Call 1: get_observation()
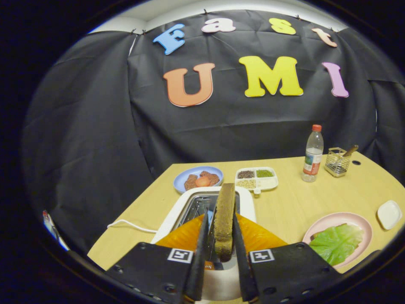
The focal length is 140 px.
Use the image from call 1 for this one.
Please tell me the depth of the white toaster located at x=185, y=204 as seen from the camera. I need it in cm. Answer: 22.0 centimeters
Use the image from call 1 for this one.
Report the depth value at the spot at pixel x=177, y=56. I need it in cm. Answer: 68.5 centimeters
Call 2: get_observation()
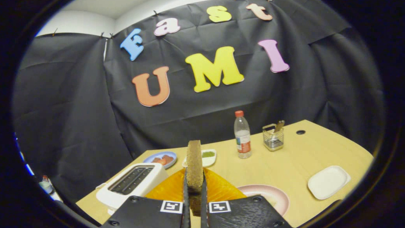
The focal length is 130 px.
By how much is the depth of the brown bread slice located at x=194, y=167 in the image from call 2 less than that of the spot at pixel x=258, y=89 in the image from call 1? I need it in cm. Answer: 54.7 centimeters
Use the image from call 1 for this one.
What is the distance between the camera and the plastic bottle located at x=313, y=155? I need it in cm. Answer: 35.3 centimeters
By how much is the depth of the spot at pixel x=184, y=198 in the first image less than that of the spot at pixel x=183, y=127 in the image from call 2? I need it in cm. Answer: 67.6 centimeters
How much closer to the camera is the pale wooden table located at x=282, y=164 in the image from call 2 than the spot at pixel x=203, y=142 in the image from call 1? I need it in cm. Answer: 47.7 centimeters
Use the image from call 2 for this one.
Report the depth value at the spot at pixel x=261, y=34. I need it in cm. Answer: 73.3 centimeters
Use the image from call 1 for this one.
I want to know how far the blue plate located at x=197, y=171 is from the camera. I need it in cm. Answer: 66.4 centimeters
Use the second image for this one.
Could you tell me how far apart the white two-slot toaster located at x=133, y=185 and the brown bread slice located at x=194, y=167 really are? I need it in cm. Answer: 22.0 centimeters
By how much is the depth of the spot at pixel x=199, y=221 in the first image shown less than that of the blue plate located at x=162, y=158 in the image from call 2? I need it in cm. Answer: 54.3 centimeters
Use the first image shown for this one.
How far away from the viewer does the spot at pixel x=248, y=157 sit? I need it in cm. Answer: 81.4 centimeters
